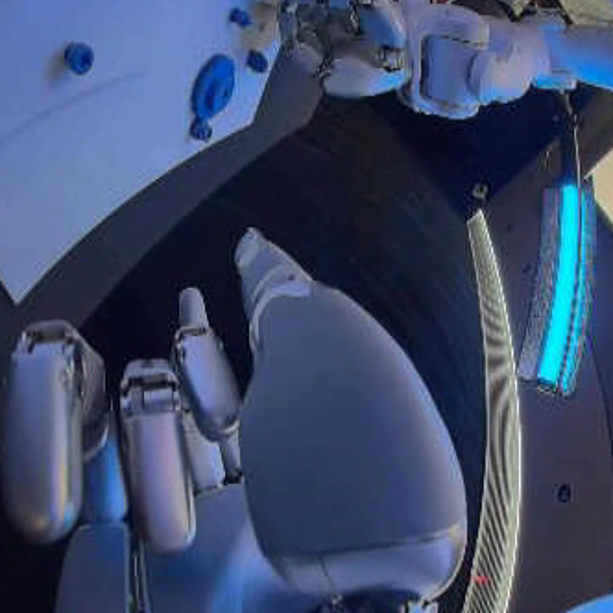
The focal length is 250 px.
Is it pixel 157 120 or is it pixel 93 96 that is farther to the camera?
pixel 157 120

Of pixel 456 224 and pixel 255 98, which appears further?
pixel 456 224

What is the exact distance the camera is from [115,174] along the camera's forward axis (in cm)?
17.2

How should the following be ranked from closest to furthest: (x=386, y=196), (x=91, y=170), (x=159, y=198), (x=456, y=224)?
(x=91, y=170)
(x=159, y=198)
(x=386, y=196)
(x=456, y=224)

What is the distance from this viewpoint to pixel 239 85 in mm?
278

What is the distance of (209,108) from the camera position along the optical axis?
0.753 ft

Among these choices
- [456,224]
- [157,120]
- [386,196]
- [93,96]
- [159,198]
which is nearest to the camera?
[93,96]

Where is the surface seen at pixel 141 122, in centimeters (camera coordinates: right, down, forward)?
(-13.8, -13.5, 16.6)

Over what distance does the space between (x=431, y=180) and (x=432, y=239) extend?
0.87 m

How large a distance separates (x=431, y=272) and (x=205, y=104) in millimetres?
1663

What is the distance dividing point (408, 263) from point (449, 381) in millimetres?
608

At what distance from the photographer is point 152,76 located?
145 millimetres

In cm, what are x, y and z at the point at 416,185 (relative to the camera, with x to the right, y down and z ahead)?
(98.4, -85.7, 203.9)

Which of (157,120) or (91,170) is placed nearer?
(91,170)

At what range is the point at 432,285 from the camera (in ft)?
5.07

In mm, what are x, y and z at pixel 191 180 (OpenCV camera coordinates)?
(-165, -155, 327)

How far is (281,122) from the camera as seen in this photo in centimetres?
54.4

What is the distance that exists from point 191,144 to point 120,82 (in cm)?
15.0

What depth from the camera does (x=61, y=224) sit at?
0.442 feet

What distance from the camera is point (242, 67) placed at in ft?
0.84

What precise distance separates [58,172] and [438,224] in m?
2.33

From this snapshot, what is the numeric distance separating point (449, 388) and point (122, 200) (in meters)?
1.55

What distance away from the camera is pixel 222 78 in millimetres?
215
